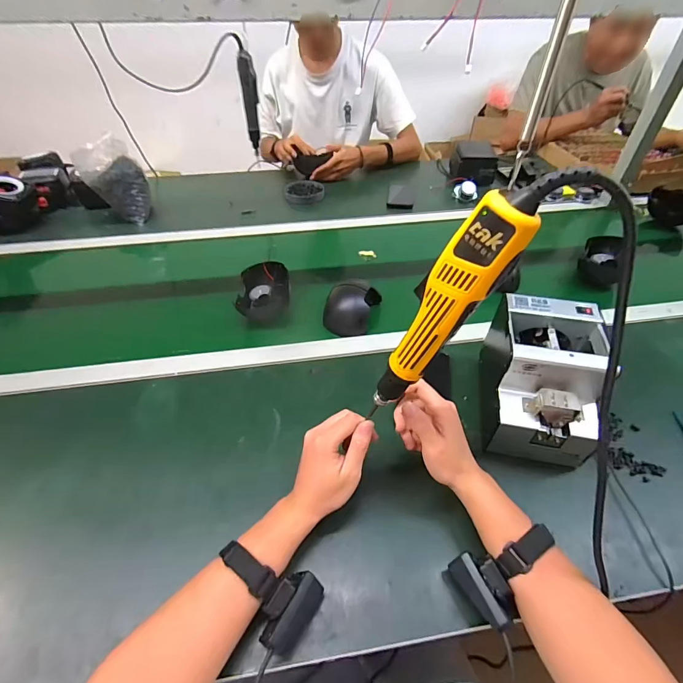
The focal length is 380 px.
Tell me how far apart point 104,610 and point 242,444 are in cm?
22.2

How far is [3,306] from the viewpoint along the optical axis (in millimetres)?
1035

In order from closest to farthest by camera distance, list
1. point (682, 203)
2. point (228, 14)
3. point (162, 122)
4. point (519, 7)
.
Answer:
point (228, 14) < point (519, 7) < point (682, 203) < point (162, 122)

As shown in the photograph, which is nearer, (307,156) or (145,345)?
(307,156)

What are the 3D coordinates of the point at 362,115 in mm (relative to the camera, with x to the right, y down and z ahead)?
(73, -799, 1335)

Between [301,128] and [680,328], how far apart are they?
123.5 cm

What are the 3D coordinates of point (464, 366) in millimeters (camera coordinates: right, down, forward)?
(206, 43, 631)

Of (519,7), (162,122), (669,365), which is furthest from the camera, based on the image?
(162,122)

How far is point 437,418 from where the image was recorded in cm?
43.8

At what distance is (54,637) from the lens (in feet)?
1.28

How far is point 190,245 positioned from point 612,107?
55.44 inches

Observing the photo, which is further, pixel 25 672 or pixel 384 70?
pixel 384 70

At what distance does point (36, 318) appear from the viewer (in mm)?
1122

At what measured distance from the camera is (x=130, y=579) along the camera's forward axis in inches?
16.74

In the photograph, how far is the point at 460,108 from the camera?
7.718 ft

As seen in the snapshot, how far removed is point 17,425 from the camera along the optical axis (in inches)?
22.00

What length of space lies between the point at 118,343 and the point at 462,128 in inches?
92.87

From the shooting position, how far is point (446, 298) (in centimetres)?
28.1

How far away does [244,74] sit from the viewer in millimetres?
881

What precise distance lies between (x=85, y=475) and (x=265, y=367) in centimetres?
29.0

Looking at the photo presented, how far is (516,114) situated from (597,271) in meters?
0.95

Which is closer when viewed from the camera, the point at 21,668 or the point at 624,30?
the point at 21,668

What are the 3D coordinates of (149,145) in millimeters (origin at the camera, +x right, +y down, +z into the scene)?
(-803, -821, 1581)
